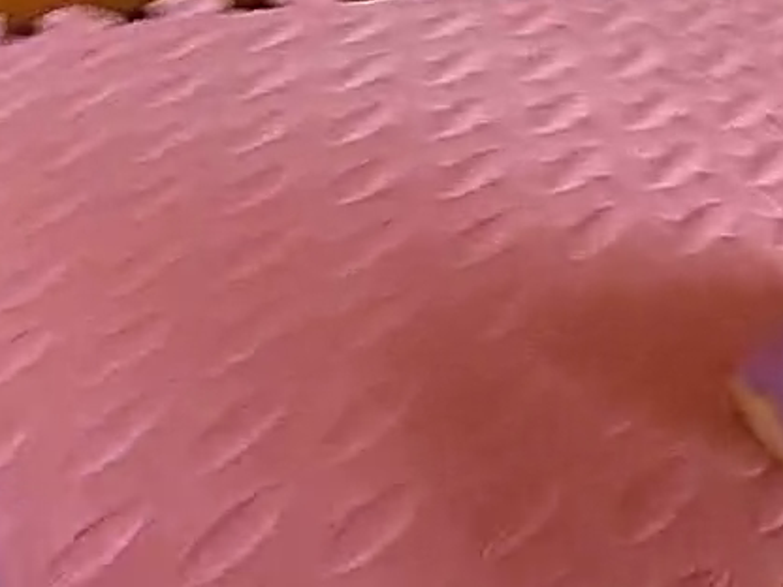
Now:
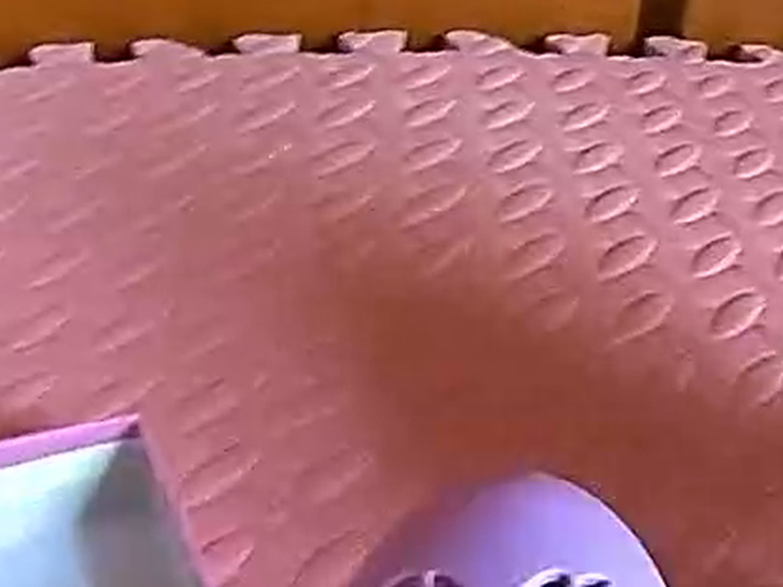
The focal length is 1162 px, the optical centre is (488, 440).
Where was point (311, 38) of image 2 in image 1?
out of view
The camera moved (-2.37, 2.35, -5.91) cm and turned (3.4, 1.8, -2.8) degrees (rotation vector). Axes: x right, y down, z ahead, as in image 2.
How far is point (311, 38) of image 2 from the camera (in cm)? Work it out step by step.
In image 1: out of view, so can't triangulate
Depth by eye ≈ 49.2 cm
